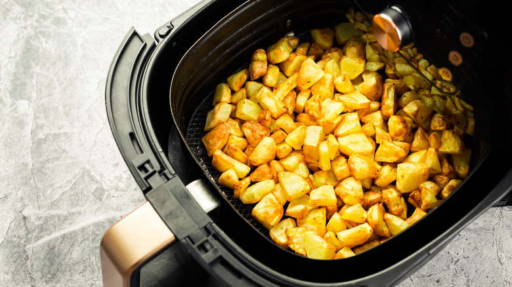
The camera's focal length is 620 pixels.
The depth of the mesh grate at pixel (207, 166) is 44 cm.
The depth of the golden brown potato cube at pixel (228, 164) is 43 cm.
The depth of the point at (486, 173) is 38 cm.
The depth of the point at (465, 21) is 34 cm.
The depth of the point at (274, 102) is 44 cm.
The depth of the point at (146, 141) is 37 cm.
